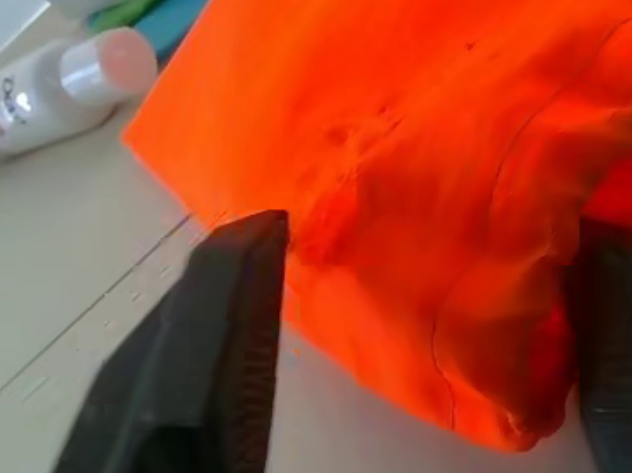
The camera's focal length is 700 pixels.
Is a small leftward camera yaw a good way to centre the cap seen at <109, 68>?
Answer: Yes.
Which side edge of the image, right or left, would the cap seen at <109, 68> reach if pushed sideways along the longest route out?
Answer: Right.
